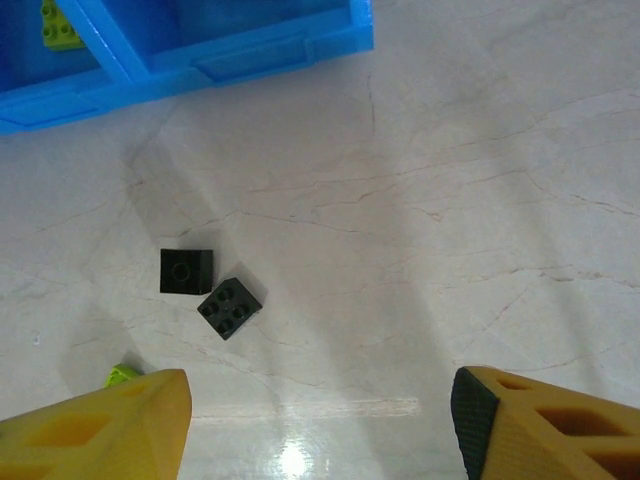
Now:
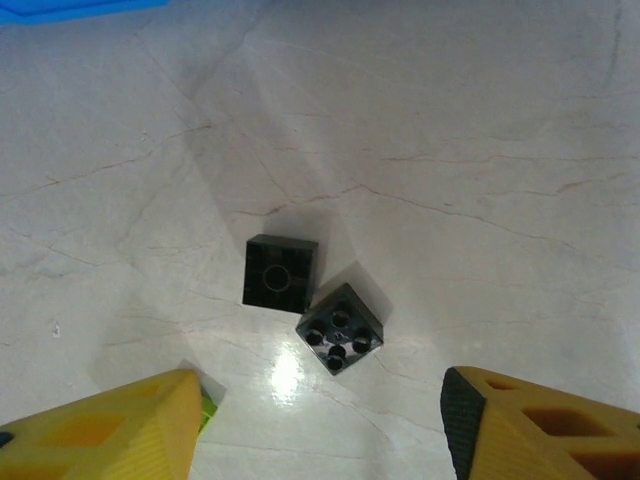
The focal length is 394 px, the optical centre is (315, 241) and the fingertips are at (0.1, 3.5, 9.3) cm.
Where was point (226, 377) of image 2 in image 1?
[158, 360]
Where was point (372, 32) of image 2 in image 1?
[235, 117]
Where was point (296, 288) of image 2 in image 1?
[193, 277]
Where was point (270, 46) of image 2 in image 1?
[176, 131]
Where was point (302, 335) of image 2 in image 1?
[201, 312]
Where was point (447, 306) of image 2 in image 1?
[302, 286]
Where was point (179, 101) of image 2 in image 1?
[122, 169]
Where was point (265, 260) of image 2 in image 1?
[173, 261]
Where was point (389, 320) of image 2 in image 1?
[266, 301]
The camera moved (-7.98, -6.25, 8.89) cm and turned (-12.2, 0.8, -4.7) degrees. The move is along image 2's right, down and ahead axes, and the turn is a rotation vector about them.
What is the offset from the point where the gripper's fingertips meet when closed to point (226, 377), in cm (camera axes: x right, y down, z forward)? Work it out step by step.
Same point in image 1: (158, 360)
Lens distortion: small
Corrected for the turn = (158, 360) rotated by (12.2, -0.8, 4.7) degrees = (152, 260)
Shift in y = 260 - 377 = -117 px
Pixels from centre = 260 - 241 = 19 px
Depth = (focal length * move down - pixels from centre * move ahead) / shift = (394 * (-6.25) - 19 * 8.89) / (-117) = (-2462.5 - 168.91) / (-117) = -2631.41 / (-117) = 22.5 cm
Right of the camera = (x - centre x) * depth / focal length = (226 - 315) * 22.5 / 394 = -5.1 cm
Down from the camera = (y - centre y) * depth / focal length = (377 - 241) * 22.5 / 394 = 7.8 cm
Offset = (right, down, depth) - fingertips = (-5.1, 7.8, 22.5) - (0.1, 3.5, 9.3) = (-5.2, 4.3, 13.2) cm
Would closing now pinch that exact spot? no
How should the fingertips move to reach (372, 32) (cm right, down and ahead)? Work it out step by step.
Same point in image 1: (235, 117)
Lens distortion: small
Corrected for the turn = (235, 117) rotated by (12.2, -0.8, 4.7) degrees = (236, 9)
Shift in x = 236 - 372 = -136 px
Pixels from centre = 236 - 315 = -79 px
Depth = (focal length * move right - pixels from centre * move ahead) / shift = (394 * (-7.98) - (-79) * 8.89) / (-136) = (-3144.12 - (-702.31)) / (-136) = -2441.81 / (-136) = 18.0 cm
Right of the camera = (x - centre x) * depth / focal length = (372 - 315) * 18.0 / 394 = 2.6 cm
Down from the camera = (y - centre y) * depth / focal length = (32 - 241) * 18.0 / 394 = -9.5 cm
Offset = (right, down, depth) - fingertips = (2.6, -9.5, 18.0) - (0.1, 3.5, 9.3) = (2.5, -13.0, 8.7) cm
Would closing now pinch that exact spot? no
